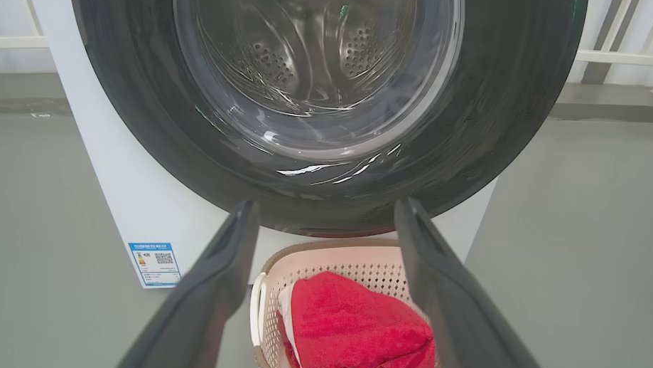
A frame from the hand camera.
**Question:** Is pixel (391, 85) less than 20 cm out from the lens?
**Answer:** No.

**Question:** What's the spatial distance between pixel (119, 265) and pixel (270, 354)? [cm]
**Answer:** 42.6 cm.

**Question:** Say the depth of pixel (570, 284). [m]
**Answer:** 0.721 m.

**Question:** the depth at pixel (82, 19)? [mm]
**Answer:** 353 mm.

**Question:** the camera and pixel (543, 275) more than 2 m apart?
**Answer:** No.

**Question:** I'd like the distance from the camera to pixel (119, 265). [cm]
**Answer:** 70.8 cm.

